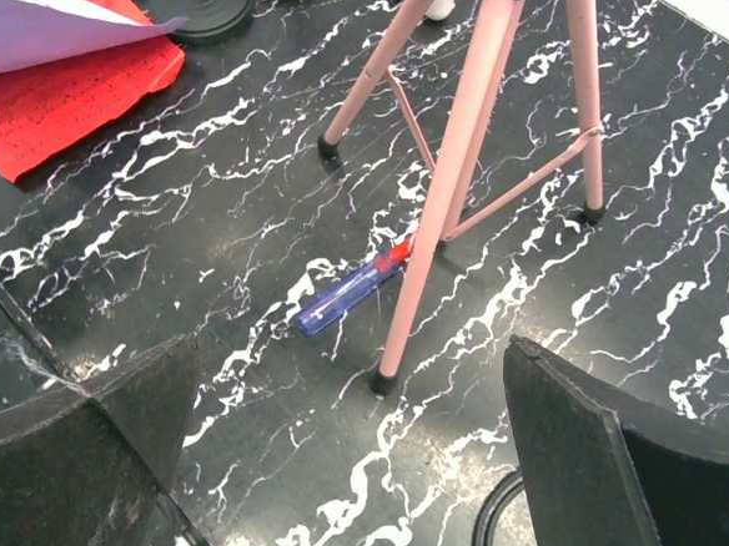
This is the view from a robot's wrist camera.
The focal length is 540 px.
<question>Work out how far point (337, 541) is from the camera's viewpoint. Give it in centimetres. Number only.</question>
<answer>38.7</answer>
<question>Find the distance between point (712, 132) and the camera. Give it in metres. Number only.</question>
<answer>0.528</answer>
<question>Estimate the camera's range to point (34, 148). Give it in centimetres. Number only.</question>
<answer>52.1</answer>
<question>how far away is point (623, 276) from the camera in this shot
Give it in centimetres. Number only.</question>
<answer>46.8</answer>
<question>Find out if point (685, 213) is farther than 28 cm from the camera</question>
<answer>Yes.</answer>
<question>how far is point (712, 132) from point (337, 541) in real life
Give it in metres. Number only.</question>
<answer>0.515</answer>
